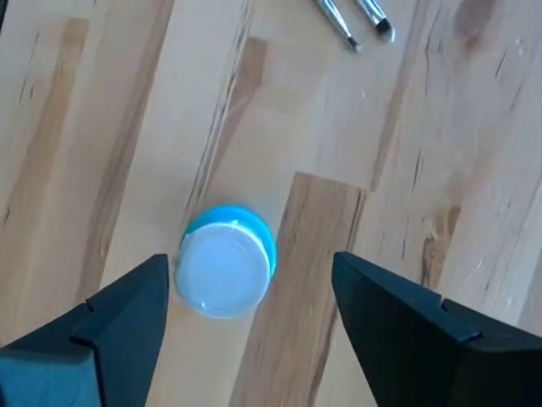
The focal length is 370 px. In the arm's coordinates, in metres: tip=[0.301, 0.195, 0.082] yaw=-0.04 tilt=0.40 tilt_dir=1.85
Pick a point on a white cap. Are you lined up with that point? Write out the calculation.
White cap: at (224, 267)
Where the gripper would land: (258, 265)
Error right in the picture ≈ -0.009 m
Error up in the picture ≈ 0.001 m
Picture right, in the arm's axes = (cos(yaw), sin(yaw)) = (cos(-0.04), sin(-0.04)) = (0.999, -0.040)
Picture up, in the arm's axes = (-sin(yaw), cos(yaw)) = (0.040, 0.999)
Move = error right · picture right + error up · picture up = -0.009 · (0.999, -0.040) + 0.001 · (0.040, 0.999) = (-0.009, 0.001) m
Target = tip + move = (0.301, 0.195) + (-0.009, 0.001) = (0.292, 0.196) m
Distance to move = √((-0.009)² + 0.001²) = 0.009 m
Lined up (within 0.02 m)? 0.009 < 0.02, so yes
